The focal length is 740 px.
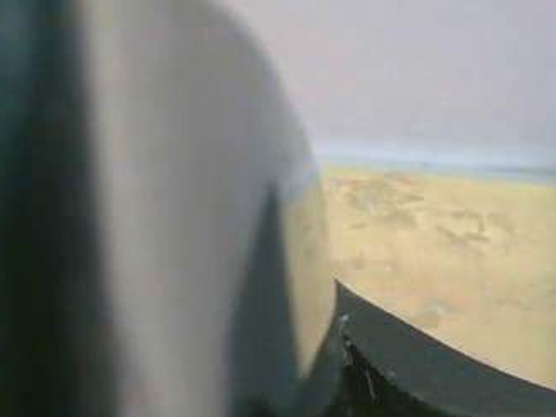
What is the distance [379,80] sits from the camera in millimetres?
648

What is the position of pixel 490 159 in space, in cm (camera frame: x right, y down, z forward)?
(17.8, -4.3, 67.1)

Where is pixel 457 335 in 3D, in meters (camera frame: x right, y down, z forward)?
(0.122, 0.088, 0.551)

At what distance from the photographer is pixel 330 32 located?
62.6 centimetres

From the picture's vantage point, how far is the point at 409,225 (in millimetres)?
624

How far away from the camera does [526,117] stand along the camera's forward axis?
0.642 metres

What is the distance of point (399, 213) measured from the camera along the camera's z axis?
24.98 inches

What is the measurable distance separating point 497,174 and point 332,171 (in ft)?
0.444

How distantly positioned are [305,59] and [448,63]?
0.382ft

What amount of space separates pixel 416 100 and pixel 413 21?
0.250 feet

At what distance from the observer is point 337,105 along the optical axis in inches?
26.53

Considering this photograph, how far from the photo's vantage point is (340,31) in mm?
622

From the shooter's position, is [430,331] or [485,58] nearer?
[430,331]

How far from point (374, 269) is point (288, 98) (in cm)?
18.0

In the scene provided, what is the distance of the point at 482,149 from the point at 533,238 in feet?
0.329

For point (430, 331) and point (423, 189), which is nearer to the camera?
point (430, 331)

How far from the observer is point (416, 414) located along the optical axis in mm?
79

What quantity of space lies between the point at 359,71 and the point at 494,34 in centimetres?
11.0

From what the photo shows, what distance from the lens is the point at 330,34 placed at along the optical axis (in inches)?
24.64

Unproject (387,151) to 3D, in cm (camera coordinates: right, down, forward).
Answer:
(9.5, -5.3, 69.1)
